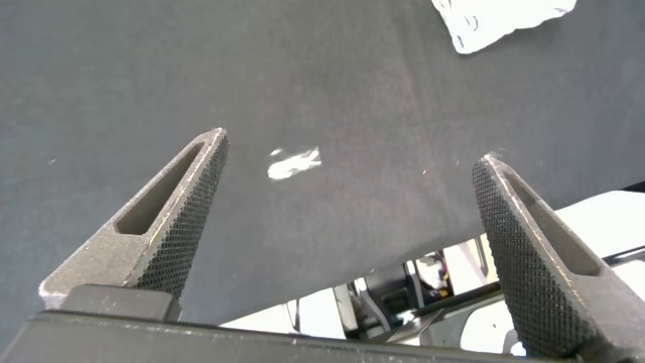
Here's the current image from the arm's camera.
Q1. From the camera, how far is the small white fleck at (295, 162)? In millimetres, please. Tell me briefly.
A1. The camera sees the small white fleck at (295, 162) at a depth of 381 mm.

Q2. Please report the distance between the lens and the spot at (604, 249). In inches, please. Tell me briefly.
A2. The distance from the camera to the spot at (604, 249) is 16 in.

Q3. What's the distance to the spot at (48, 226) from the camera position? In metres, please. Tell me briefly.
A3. Seen from the camera, the spot at (48, 226) lies at a depth of 0.34 m.

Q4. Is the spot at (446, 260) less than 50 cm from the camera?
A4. Yes.

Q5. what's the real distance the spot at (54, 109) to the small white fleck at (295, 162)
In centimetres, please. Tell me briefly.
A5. distance from the spot at (54, 109) to the small white fleck at (295, 162) is roughly 27 cm

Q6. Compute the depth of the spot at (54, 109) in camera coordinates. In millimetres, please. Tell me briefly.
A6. The spot at (54, 109) is at a depth of 353 mm.

